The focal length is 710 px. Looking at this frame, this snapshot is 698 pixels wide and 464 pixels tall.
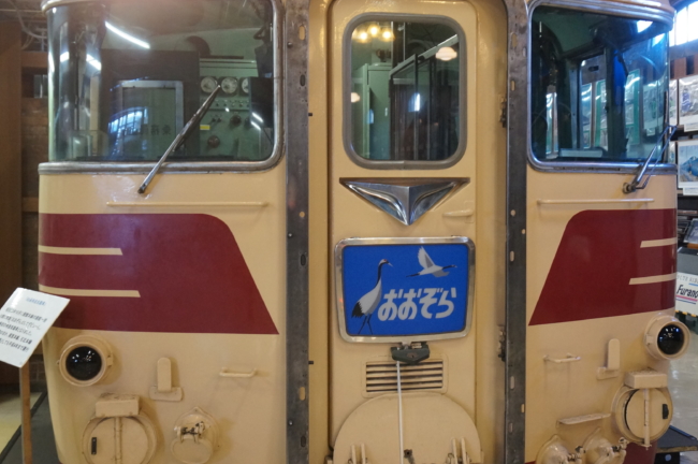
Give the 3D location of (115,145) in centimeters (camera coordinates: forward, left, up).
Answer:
(294, 96, 36)

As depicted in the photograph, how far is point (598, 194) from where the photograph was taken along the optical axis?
3156 mm

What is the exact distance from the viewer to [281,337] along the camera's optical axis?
291 centimetres

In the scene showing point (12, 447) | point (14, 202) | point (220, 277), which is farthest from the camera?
point (14, 202)

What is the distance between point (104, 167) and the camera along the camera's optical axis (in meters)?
2.90

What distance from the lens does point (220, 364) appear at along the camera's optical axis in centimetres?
293

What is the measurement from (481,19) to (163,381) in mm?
1994

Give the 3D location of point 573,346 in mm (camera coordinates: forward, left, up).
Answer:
(3164, -1002, -507)

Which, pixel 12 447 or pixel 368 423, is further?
pixel 12 447

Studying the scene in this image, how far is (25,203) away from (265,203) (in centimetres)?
338

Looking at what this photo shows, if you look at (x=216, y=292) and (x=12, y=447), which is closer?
(x=216, y=292)

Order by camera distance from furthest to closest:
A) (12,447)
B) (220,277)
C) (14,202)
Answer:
(14,202)
(12,447)
(220,277)

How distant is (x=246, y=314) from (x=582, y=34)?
75.2 inches

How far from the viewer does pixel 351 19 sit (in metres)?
2.89

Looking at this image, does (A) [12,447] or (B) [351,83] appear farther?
(A) [12,447]

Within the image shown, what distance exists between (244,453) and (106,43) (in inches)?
70.3

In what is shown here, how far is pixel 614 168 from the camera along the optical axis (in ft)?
10.5

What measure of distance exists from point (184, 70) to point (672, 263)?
2.44 metres

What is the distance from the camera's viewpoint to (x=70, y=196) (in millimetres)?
2954

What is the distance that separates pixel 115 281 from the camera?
116 inches

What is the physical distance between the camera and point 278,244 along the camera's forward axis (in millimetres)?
2893

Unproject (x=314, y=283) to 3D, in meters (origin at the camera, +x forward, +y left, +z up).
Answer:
(2.95, 0.14, -0.21)

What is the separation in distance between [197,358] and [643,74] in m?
2.37
